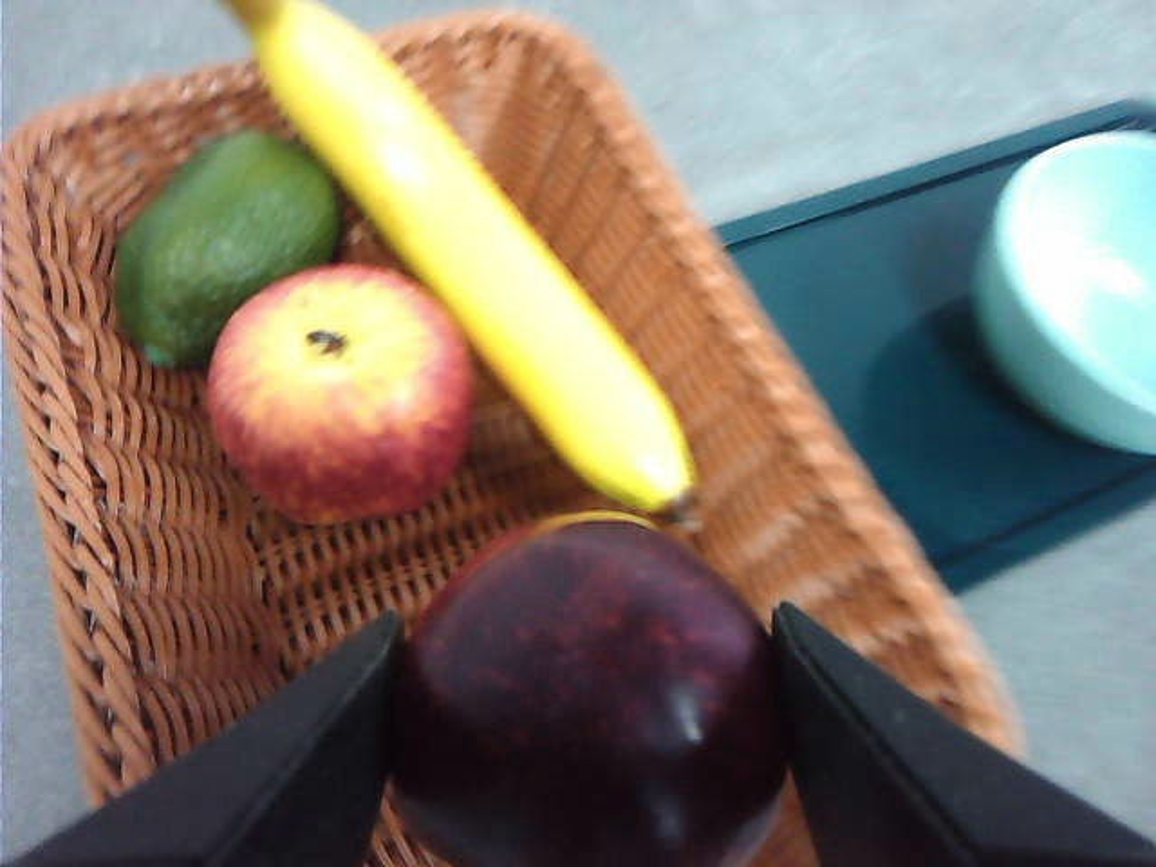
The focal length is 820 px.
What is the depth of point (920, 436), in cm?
29.7
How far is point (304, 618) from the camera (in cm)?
24.0
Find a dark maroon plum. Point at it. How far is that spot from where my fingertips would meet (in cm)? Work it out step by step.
Where the fingertips would meet: at (598, 631), depth ≈ 12.3 cm
Dark maroon plum: at (587, 696), depth ≈ 9.7 cm
Ahead = object depth - fingertip depth = 9.7 - 12.3 = -2.6 cm
Right of the fingertips ≈ -0.1 cm
Down from the fingertips ≈ 0.1 cm
Distance = sqrt(ahead^2 + right^2 + down^2) = sqrt((-2.6)^2 + (-0.1)^2 + 0.1^2) = 2.6 cm
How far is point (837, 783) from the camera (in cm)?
9.3
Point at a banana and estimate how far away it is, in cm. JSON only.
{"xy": [564, 362], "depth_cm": 24.1}
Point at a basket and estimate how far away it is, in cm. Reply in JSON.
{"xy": [199, 600], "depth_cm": 21.8}
